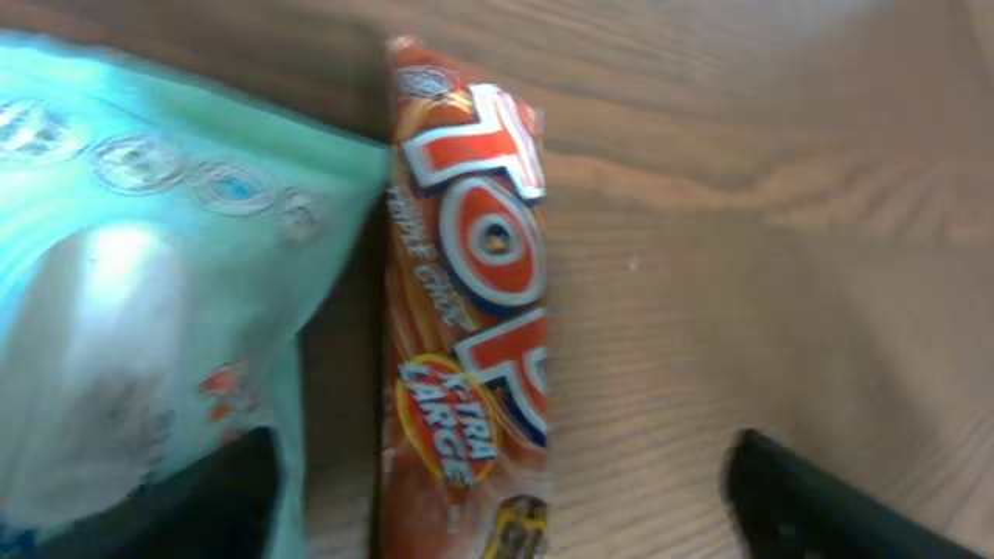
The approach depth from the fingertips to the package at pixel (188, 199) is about 2.7 cm.
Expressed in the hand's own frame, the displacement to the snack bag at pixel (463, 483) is 0.8 cm to the left, 2.4 cm down and 1.5 cm forward.
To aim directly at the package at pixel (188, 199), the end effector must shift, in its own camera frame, up.
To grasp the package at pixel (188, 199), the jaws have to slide left.
